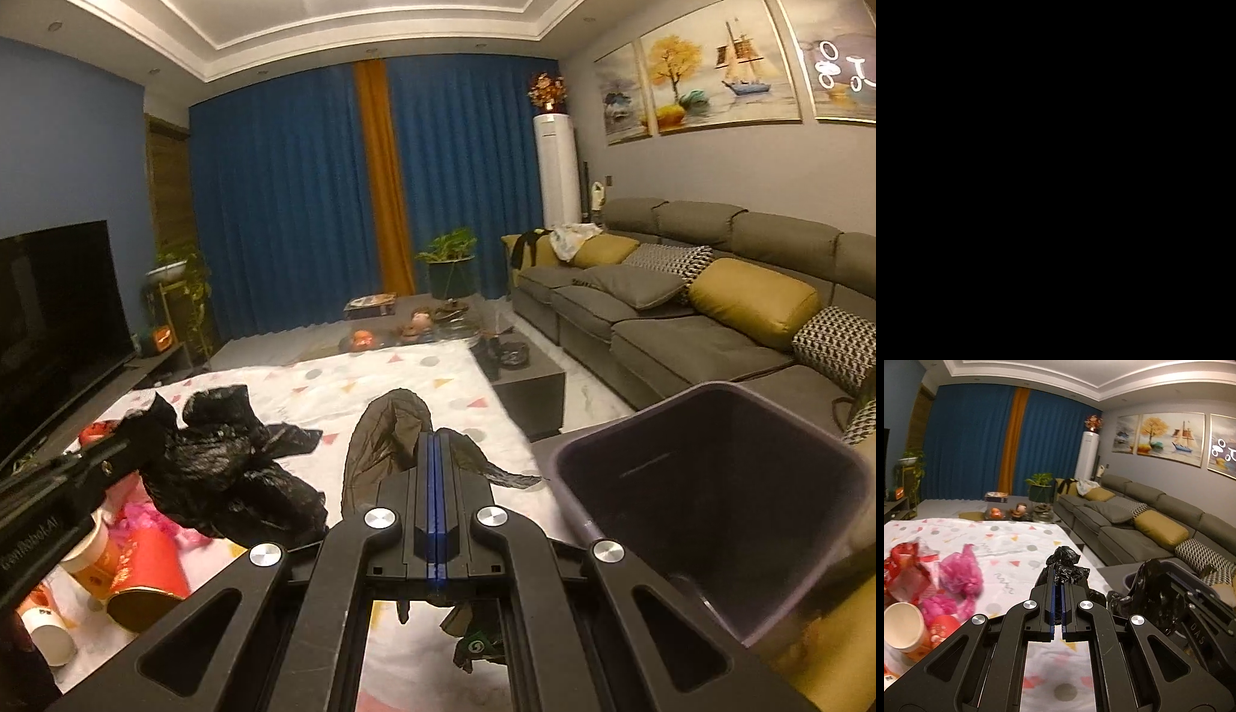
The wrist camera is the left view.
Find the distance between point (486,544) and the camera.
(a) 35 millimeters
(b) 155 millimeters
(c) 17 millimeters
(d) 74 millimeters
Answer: d
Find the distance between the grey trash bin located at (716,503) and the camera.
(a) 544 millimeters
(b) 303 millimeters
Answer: b
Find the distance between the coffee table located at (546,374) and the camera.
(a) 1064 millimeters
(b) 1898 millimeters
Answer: a
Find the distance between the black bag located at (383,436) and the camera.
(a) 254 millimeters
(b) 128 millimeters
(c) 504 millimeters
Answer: b
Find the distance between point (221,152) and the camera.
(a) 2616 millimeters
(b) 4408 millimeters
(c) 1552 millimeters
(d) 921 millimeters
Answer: a
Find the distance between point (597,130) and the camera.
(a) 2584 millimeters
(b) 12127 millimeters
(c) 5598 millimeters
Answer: a
